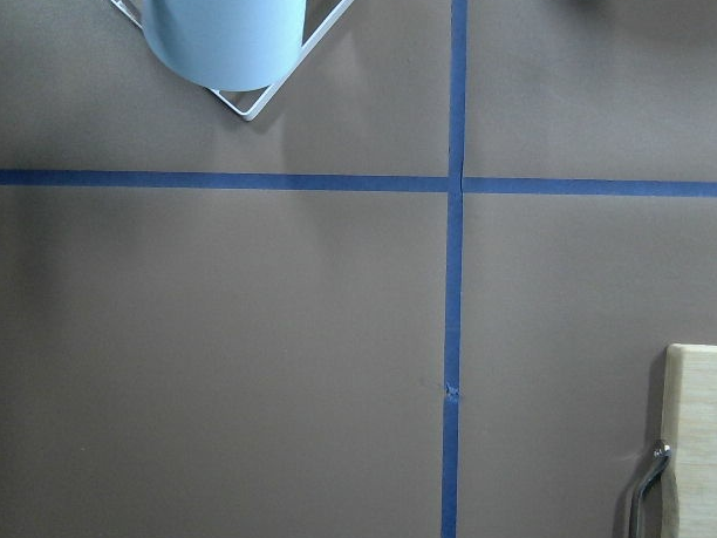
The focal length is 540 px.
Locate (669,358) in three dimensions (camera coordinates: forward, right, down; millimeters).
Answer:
(350, 199, 57)

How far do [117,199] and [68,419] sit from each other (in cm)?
14.4

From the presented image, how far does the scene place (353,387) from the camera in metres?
0.350

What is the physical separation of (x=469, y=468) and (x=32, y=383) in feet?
0.938

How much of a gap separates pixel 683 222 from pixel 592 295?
7.6cm

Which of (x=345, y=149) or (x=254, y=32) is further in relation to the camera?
(x=345, y=149)

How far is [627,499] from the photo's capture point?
1.162 feet

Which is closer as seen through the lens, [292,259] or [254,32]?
[254,32]

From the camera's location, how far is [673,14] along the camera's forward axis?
1.158 feet

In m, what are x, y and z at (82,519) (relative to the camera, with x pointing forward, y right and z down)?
(0.346, -0.178, 0.162)

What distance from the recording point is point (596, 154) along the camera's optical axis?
0.352m

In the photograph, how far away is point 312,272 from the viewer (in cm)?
34.9

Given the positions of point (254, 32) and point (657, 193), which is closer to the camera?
point (254, 32)

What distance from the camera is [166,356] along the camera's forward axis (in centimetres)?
34.7

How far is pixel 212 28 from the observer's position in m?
0.226

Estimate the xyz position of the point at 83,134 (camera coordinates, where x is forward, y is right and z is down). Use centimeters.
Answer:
(34.5, -17.4, -8.6)

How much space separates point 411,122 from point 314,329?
14.7 centimetres

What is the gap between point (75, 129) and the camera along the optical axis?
1.131 ft

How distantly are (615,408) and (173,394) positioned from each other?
28.5cm

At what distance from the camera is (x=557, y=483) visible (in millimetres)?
353

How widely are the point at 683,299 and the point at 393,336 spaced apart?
0.190 metres
